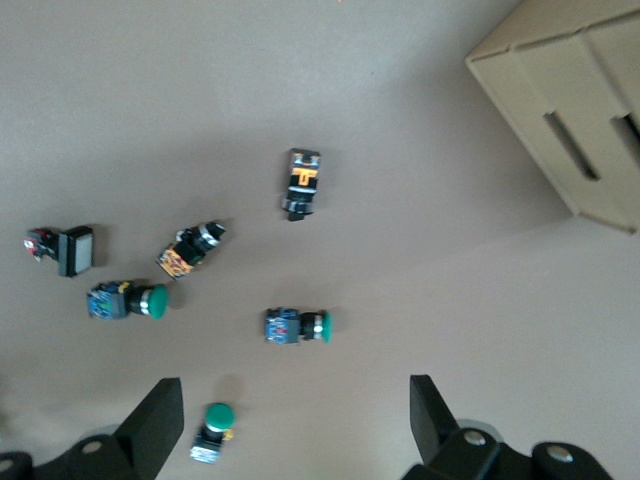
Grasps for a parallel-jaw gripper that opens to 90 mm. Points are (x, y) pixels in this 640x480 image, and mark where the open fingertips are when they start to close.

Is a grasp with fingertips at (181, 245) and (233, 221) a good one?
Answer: No

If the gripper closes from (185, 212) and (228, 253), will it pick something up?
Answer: Yes

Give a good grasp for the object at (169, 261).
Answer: [[171, 225], [213, 260]]

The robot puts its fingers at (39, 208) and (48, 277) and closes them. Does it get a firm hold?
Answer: Yes

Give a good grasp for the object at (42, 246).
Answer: [[17, 236], [104, 246]]

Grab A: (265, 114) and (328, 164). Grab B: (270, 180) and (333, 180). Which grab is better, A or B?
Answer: B

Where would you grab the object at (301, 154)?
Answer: [[279, 182], [323, 188]]

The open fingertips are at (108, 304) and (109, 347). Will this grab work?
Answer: No

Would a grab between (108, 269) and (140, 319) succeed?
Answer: Yes

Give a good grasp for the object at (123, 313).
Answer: [[129, 273], [134, 316]]

